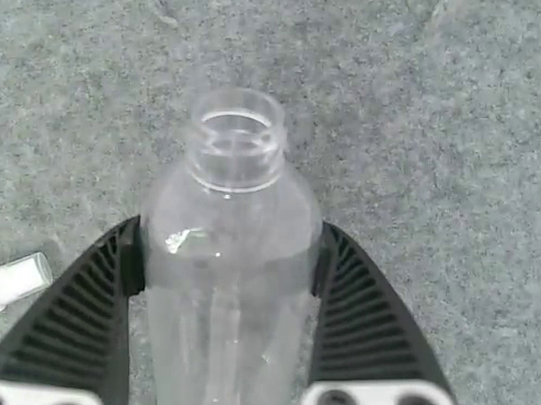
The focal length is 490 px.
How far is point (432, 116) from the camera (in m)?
0.28
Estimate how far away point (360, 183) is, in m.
0.27
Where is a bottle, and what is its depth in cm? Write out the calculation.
Location: (231, 222)
Opposite edges: (146, 253), (317, 253)
Apparent size = 317 - 146 = 171 px
Real size ≈ 4.3 cm
Depth = focal length × real size / apparent size = 490 × 4.3 / 171 = 12.3 cm
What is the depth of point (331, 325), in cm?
9.7
